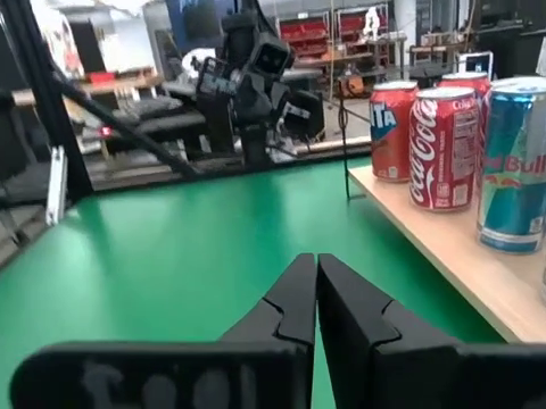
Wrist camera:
viewer distance to point (380,193)	18.3 inches
viewer distance to point (507,168)	11.4 inches
viewer distance to point (253,91)	20.9 inches
viewer distance to point (526,122)	10.6 inches
viewer distance to point (154,257)	20.4 inches
viewer distance to point (356,26)	163.6 inches
point (361,281) z distance from camera	3.3 inches
